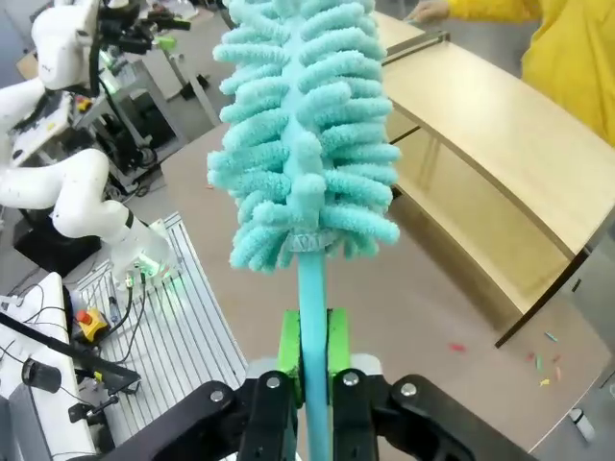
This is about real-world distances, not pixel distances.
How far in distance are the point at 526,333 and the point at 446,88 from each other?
1.498ft

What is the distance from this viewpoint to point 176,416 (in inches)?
3.35

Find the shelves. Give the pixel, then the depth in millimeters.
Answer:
(500, 126), 381 millimeters

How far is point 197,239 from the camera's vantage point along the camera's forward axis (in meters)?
0.845

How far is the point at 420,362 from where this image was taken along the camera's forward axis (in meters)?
0.574

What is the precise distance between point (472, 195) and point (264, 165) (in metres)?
0.522

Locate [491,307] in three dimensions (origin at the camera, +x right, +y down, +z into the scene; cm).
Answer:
(34.8, 13.6, 58.9)

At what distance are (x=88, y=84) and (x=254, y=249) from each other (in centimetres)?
71.1

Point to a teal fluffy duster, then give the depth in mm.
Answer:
(303, 134), 101 mm

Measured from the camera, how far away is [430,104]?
425 mm

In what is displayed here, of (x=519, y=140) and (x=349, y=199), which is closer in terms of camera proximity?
(x=349, y=199)

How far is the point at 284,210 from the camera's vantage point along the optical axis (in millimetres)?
105

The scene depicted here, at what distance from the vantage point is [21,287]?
2.130 metres

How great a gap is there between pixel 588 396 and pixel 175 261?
66.25 inches

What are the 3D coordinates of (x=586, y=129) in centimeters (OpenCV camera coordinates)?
(38.0, -14.6, 35.0)

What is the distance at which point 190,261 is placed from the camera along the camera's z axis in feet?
3.250

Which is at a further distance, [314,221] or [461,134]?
[461,134]

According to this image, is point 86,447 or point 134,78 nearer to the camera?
point 86,447

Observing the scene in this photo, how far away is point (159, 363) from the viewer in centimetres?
83.4
